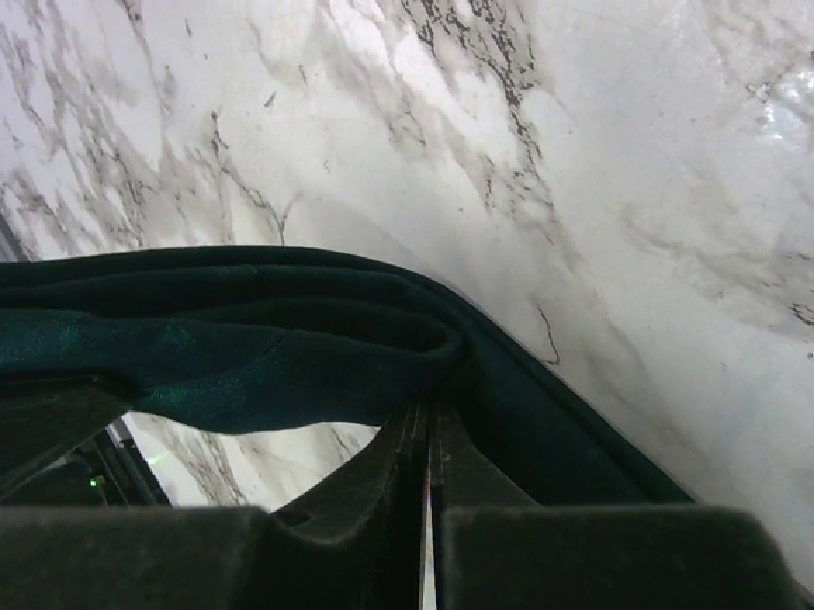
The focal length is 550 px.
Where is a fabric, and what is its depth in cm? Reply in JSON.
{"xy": [243, 338], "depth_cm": 10.7}
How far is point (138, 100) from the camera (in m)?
0.236
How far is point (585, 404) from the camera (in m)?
0.130
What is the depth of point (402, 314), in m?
0.137
